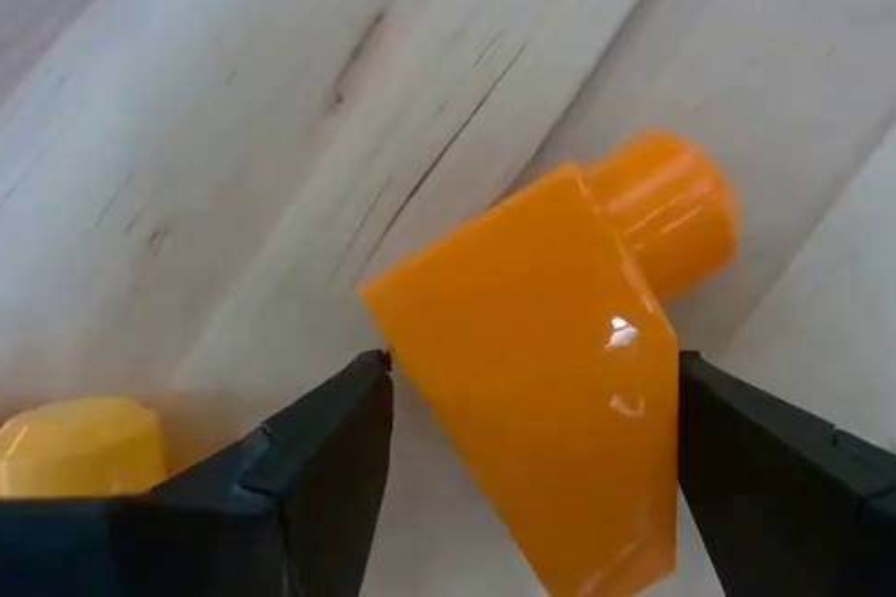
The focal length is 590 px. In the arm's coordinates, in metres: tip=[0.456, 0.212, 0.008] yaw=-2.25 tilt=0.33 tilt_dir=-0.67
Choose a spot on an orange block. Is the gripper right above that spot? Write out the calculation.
Orange block: pixel (553, 335)
Where the gripper would land: (530, 377)
Offset right in the image ≈ 0.002 m
Offset up in the image ≈ 0.010 m
Image right, in the arm's axes = (cos(yaw), sin(yaw)) = (cos(-2.25), sin(-2.25)) = (-0.628, -0.778)
Image up, in the arm's axes = (-sin(yaw), cos(yaw)) = (0.778, -0.628)
Move = offset right × image right + offset up × image up = 0.002 × (-0.628, -0.778) + 0.010 × (0.778, -0.628) = (0.007, -0.008) m
Goal = tip + move = (0.456, 0.212) + (0.007, -0.008) = (0.463, 0.204) m
Length of the move = √(0.007² + (-0.008)²) = 0.011 m
Lined up (within 0.02 m)? 0.011 < 0.02, so yes
